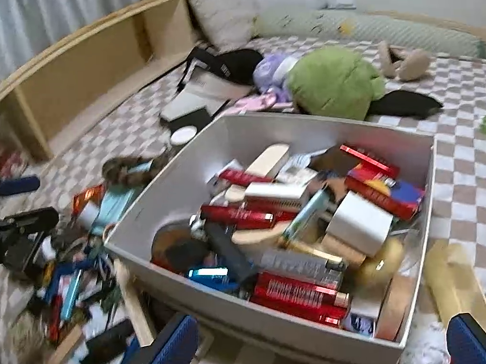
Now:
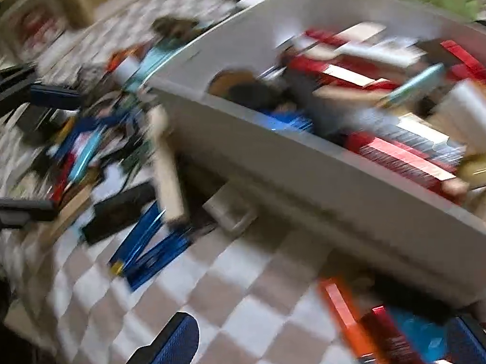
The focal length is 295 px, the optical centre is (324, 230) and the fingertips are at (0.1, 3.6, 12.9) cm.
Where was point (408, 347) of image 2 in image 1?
out of view
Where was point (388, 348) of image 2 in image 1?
out of view
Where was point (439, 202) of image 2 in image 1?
[325, 326]
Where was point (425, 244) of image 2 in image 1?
[328, 349]
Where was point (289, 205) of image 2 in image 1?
[232, 330]
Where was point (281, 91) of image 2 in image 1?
[205, 242]
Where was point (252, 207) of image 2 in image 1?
[208, 333]
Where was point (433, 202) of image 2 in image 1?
[320, 326]
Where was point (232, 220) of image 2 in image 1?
[195, 346]
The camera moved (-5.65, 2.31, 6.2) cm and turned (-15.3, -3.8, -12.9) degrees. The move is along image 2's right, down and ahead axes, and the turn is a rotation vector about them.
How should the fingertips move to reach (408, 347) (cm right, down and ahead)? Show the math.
Match in image 1: out of view, so can't triangulate
Estimated depth: about 19.7 cm
Right of the camera: about 6.2 cm
Down from the camera: about 8.5 cm
From the fingertips = (right, down, depth) - fingertips = (6.2, 8.5, 19.7) - (0.1, 3.6, 12.9) = (6.1, 4.9, 6.8) cm
Between the fingers? no
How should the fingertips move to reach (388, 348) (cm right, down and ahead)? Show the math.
Match in image 1: out of view, so can't triangulate
Estimated depth: about 20.0 cm
Right of the camera: about 4.7 cm
Down from the camera: about 8.7 cm
From the fingertips = (right, down, depth) - fingertips = (4.7, 8.7, 20.0) - (0.1, 3.6, 12.9) = (4.6, 5.1, 7.1) cm
Between the fingers? no
